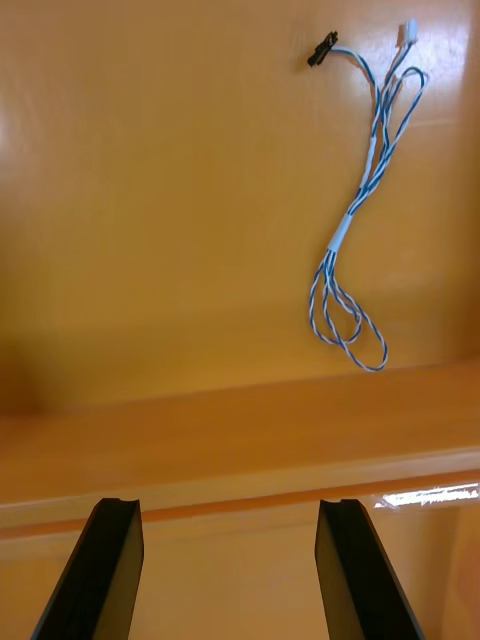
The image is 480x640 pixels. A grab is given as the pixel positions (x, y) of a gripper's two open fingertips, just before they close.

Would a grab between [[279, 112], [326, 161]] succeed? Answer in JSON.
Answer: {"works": false, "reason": "misses"}

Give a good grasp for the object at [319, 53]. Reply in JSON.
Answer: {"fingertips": [[296, 29], [340, 79]]}

